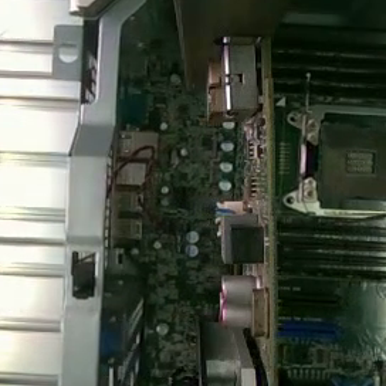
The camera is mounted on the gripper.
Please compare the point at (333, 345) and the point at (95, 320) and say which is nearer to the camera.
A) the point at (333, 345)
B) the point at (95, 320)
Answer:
B
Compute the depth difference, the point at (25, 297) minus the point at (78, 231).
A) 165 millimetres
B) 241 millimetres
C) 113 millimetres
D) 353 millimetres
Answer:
A
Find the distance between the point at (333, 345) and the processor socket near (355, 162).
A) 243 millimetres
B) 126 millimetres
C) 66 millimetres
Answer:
B
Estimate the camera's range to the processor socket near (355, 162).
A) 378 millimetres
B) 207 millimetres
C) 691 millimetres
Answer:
A
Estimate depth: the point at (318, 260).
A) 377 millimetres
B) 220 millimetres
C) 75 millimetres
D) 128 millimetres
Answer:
A
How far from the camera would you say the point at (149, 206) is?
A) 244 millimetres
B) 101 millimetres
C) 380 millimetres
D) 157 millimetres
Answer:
C
